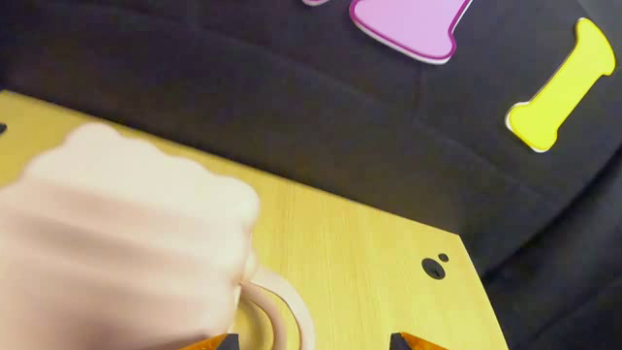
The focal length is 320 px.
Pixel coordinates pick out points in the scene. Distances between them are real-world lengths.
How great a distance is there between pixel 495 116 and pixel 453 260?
1.176 feet

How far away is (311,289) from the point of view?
410mm

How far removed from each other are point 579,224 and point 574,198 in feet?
0.269

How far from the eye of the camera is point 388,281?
0.477 m

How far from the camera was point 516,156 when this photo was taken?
0.498 m

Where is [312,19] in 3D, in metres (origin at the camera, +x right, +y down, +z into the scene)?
(-0.001, -0.211, 0.333)

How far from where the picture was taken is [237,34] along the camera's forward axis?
347mm

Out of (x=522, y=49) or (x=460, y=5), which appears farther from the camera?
(x=522, y=49)

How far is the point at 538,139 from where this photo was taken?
1.529 ft

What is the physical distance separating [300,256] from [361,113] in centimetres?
25.6

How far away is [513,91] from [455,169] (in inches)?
7.86

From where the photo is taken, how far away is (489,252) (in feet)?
2.544

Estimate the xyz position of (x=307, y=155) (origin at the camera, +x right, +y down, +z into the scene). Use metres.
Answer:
(-0.006, -0.037, 0.529)

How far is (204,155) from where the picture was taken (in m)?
0.535

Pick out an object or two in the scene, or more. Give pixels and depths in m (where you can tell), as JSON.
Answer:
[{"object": "pale pink ridged suitcase", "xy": [85, 262]}, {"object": "wooden table", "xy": [357, 253], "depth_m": 0.504}]

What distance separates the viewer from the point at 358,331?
14.82 inches

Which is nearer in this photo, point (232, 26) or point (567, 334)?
point (232, 26)

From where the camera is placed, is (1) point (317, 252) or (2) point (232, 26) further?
(1) point (317, 252)
